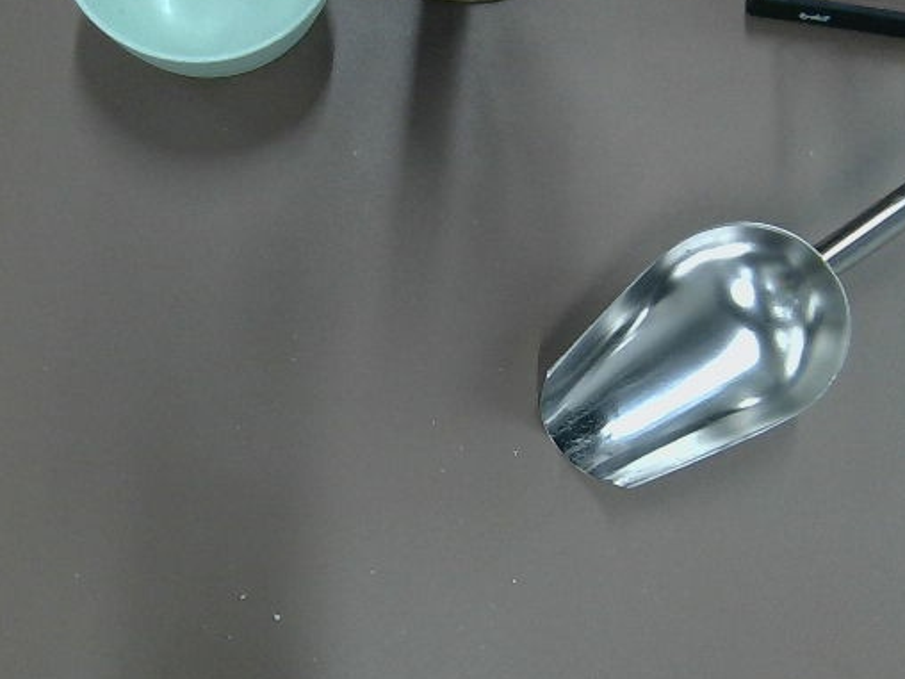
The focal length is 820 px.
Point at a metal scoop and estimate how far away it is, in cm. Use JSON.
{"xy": [724, 341], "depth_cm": 40.1}
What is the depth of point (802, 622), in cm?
41.1
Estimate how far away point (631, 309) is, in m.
0.40
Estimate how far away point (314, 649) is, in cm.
40.4
